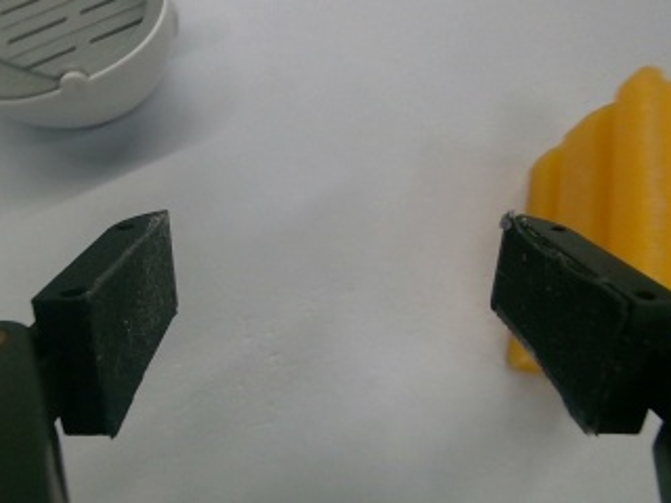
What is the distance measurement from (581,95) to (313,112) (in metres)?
0.155

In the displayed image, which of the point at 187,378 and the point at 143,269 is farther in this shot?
the point at 187,378

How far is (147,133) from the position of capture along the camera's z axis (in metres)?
0.199

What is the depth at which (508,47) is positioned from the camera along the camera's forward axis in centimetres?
26.6

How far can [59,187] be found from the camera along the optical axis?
0.596 ft

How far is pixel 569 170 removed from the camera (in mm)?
196

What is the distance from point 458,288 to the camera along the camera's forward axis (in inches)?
7.89

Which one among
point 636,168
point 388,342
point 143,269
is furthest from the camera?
point 388,342

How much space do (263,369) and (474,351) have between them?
0.286ft

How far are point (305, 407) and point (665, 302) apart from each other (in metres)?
0.125

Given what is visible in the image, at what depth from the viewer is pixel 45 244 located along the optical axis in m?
0.172

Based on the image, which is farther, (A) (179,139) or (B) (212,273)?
(A) (179,139)

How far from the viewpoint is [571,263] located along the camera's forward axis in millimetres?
85

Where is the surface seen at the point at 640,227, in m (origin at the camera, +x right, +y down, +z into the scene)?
(0.095, -0.008, 0.148)

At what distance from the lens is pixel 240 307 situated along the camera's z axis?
0.177 m

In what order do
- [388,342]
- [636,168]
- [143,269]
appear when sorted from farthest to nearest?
[388,342] → [636,168] → [143,269]

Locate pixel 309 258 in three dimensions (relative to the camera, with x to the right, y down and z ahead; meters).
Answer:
(-0.011, 0.003, 0.191)

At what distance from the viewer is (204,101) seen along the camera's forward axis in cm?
21.2

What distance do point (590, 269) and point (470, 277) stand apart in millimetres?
124

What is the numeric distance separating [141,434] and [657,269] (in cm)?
17.4

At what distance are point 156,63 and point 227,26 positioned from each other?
2.85 inches

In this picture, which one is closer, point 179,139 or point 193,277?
point 193,277

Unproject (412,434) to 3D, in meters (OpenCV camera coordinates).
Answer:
(0.028, 0.069, 0.173)
